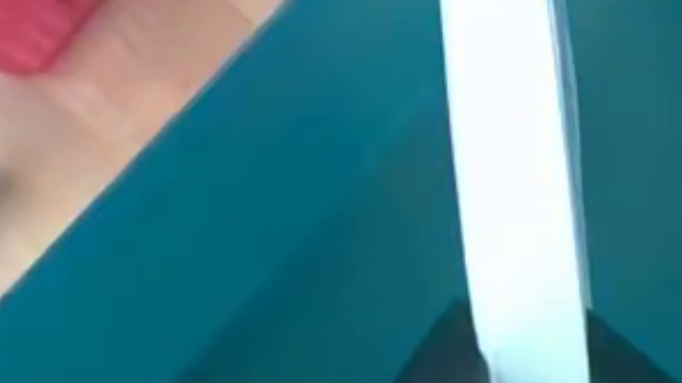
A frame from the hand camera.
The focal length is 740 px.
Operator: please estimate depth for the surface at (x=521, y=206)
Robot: 3.2 inches.
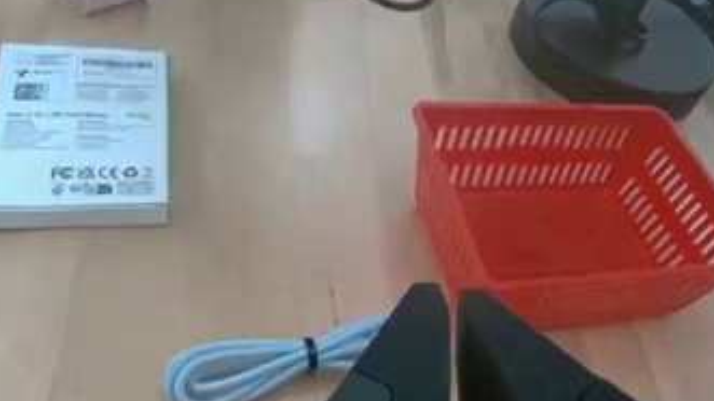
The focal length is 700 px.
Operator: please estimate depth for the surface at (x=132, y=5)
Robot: 17.8 inches.
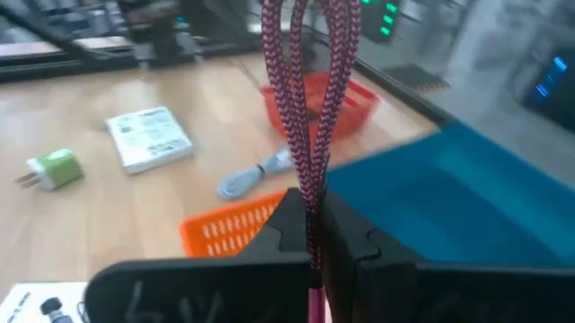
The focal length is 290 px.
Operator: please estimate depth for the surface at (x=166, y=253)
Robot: 11.6 inches.
